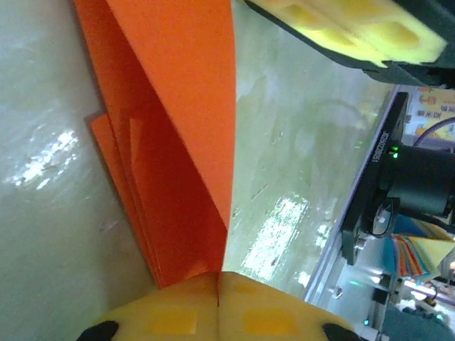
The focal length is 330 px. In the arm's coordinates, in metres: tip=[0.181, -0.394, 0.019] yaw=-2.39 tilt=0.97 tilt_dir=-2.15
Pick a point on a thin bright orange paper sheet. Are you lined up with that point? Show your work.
Thin bright orange paper sheet: at (157, 24)
Spot straight below the gripper: (218, 268)
Offset right in the picture ≈ -0.021 m
Offset up in the picture ≈ 0.064 m
Picture right, in the arm's axes = (cos(yaw), sin(yaw)) = (cos(-2.39), sin(-2.39)) = (-0.731, -0.683)
Picture up, in the arm's axes = (-sin(yaw), cos(yaw)) = (0.683, -0.731)
Move = offset right * picture right + offset up * picture up = -0.021 * (-0.731, -0.683) + 0.064 * (0.683, -0.731) = (0.059, -0.032) m
New position = tip + move = (0.181, -0.394) + (0.059, -0.032) = (0.240, -0.426) m
Length of the move = sqrt(0.059^2 + (-0.032)^2) = 0.067 m
Lined up (within 0.02 m)? 0.067 >= 0.02, so no
